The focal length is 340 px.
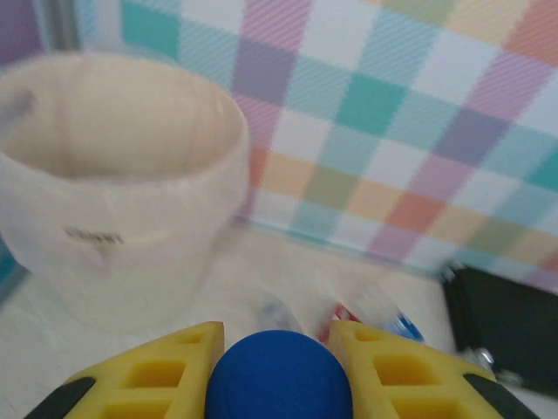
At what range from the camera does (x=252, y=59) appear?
1.683 feet

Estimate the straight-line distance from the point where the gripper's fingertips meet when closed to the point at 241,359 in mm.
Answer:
24

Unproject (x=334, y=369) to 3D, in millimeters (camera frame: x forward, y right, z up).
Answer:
(65, 11, -30)

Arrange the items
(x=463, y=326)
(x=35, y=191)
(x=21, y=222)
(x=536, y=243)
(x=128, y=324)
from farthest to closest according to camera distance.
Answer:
1. (x=536, y=243)
2. (x=463, y=326)
3. (x=128, y=324)
4. (x=21, y=222)
5. (x=35, y=191)

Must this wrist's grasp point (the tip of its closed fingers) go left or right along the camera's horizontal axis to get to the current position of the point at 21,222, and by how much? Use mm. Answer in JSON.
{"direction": "left", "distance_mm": 224}

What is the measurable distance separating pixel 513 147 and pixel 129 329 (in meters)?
0.659

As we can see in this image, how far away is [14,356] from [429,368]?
542mm

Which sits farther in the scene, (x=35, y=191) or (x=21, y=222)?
(x=21, y=222)

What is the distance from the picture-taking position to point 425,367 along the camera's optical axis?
2.56 inches

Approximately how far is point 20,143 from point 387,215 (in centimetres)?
59.8

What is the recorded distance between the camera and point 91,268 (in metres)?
0.355

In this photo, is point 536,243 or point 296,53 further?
point 536,243

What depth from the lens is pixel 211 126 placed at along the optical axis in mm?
473

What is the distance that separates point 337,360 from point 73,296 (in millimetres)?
441

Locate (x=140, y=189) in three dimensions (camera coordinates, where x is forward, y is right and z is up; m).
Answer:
(0.285, -0.111, 0.017)

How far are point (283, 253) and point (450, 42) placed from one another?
440 millimetres

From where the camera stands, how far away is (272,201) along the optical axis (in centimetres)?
69.0

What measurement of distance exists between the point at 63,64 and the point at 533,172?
0.726 metres

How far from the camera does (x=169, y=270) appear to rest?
403 mm

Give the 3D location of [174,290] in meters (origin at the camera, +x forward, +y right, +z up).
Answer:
(0.451, -0.131, -0.105)

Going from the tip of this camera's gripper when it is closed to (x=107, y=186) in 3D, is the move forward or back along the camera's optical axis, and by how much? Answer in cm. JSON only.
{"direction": "forward", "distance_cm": 18.3}

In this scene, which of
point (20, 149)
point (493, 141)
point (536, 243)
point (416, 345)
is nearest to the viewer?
point (416, 345)

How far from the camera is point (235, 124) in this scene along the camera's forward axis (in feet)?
1.382

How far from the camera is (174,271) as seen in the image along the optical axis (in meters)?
0.410

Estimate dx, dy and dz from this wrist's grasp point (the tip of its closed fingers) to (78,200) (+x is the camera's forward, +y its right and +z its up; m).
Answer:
(0.184, -0.161, 0.044)

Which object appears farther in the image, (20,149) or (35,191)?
(20,149)

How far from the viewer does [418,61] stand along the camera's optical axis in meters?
0.486
